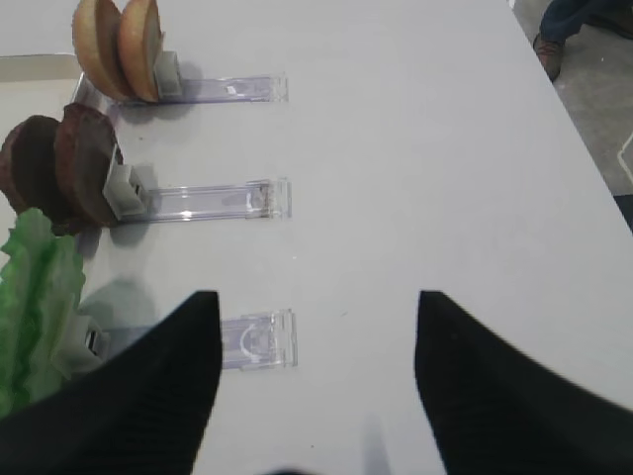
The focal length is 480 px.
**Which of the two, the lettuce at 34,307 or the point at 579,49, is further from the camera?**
The point at 579,49 is the farther one.

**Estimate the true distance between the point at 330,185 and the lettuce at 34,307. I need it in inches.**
My estimate is 9.1 in.

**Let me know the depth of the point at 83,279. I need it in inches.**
It's 11.2 in away.

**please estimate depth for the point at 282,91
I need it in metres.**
Roughly 0.469 m from the viewpoint.

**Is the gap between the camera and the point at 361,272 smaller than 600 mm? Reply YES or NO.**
YES

